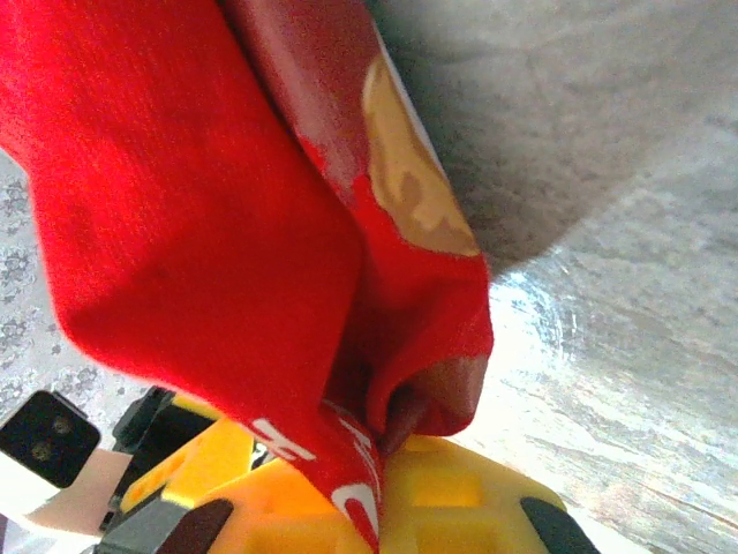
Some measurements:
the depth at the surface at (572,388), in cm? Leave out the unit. 9.5
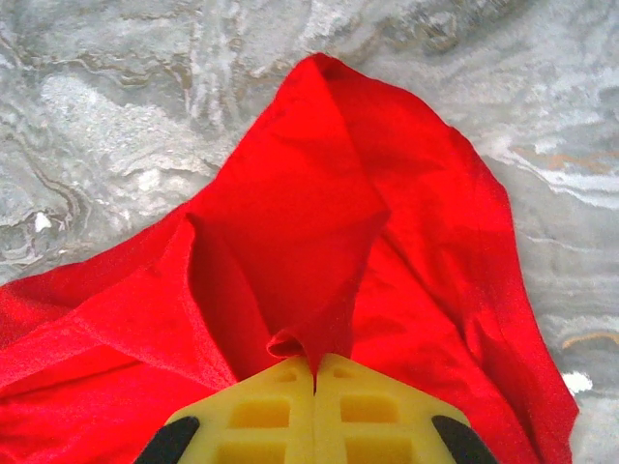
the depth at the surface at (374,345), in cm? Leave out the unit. 23.2
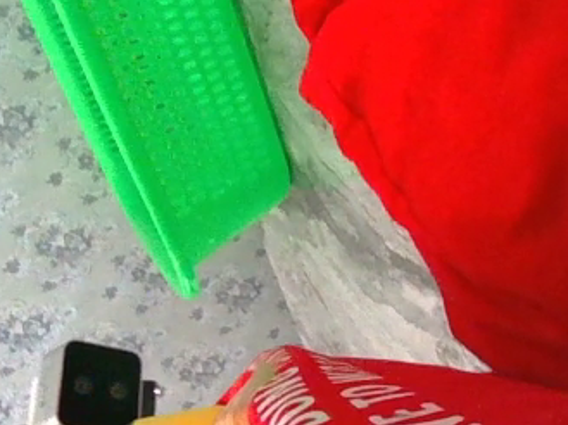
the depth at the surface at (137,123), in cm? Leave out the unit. 37.8
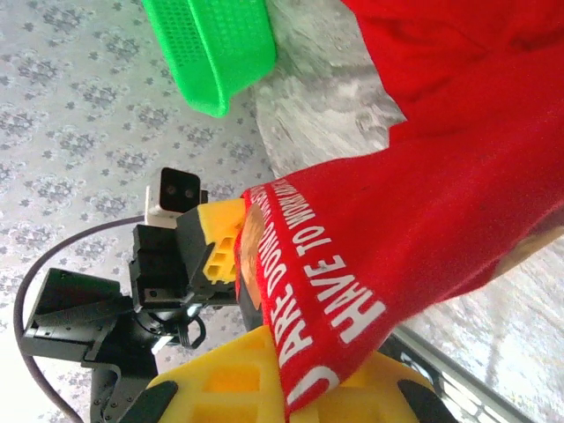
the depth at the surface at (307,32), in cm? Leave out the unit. 36.1
